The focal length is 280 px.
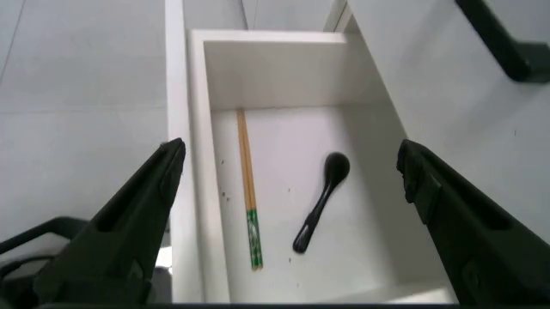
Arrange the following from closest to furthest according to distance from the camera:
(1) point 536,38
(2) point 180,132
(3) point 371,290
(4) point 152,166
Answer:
1. (4) point 152,166
2. (1) point 536,38
3. (2) point 180,132
4. (3) point 371,290

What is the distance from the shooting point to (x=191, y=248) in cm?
18.2

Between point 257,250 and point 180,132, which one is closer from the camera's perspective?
point 180,132

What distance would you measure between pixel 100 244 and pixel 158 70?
0.83 m

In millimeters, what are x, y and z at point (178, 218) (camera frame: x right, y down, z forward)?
(-64, 43, 188)

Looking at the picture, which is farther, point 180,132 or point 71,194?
point 71,194

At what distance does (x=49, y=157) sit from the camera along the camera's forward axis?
0.70 meters

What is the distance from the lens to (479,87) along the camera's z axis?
0.571 ft

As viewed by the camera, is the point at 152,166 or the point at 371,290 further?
the point at 371,290

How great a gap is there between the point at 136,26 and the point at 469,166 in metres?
0.95

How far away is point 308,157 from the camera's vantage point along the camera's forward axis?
0.41 m

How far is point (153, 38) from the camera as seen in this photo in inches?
32.99

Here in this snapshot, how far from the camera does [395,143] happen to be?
16.43 inches

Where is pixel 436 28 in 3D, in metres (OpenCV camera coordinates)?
(0.117, -0.090, 0.199)

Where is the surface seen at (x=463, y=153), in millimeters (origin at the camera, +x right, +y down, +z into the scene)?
(130, -1, 190)

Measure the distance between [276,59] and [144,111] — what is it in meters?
0.53

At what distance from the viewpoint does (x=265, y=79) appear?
1.256 feet

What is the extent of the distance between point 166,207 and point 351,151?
35.5 cm

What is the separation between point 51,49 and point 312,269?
38.52 inches

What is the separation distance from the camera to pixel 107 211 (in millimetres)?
79

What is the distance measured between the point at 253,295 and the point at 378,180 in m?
0.23

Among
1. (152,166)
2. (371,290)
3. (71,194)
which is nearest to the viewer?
(152,166)

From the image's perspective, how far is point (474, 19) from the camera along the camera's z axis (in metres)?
0.17
